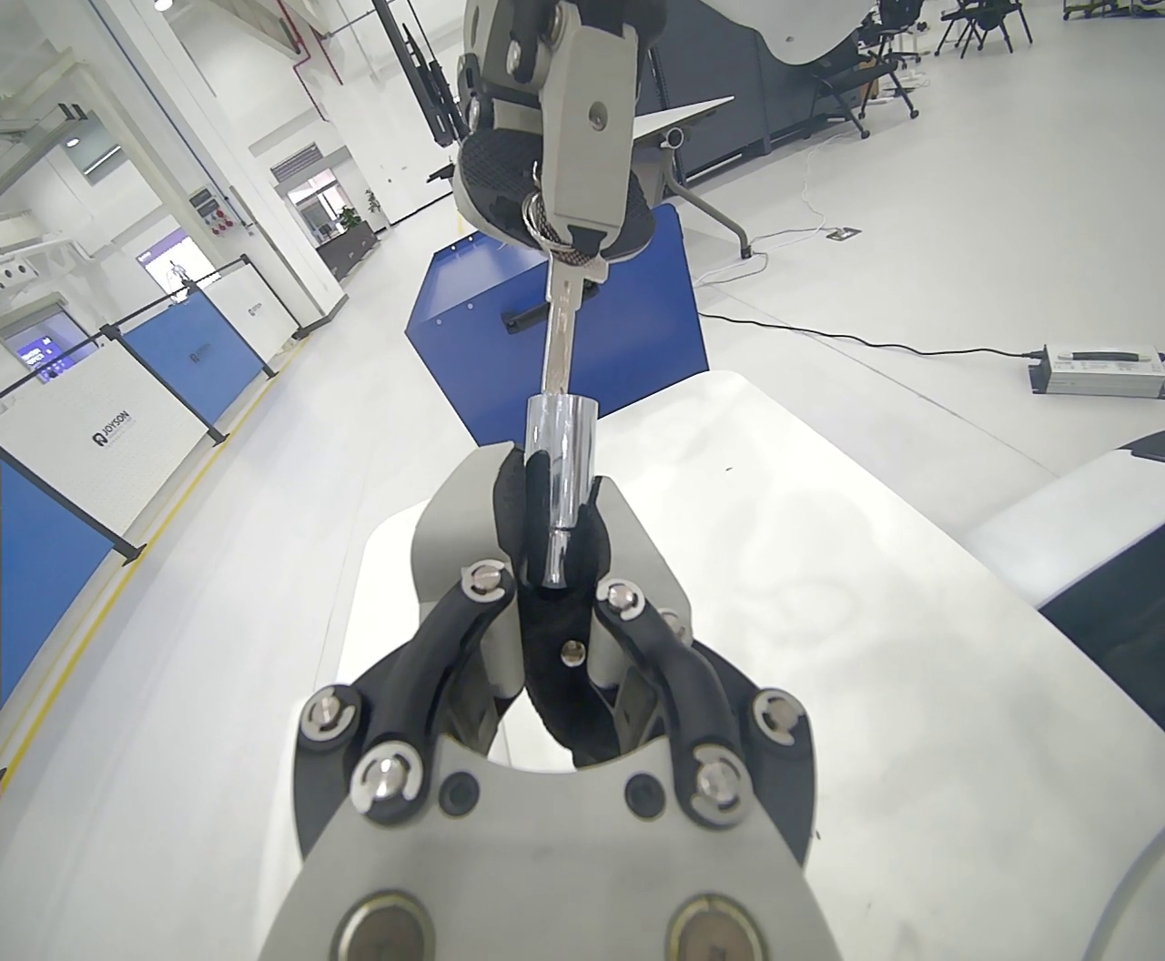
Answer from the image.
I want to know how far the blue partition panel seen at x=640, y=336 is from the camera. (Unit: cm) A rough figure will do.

65 centimetres

